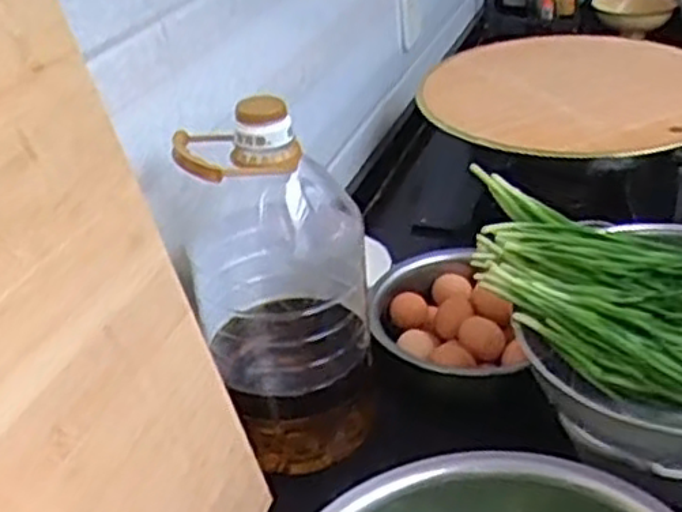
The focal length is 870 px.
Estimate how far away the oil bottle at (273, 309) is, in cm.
81.4
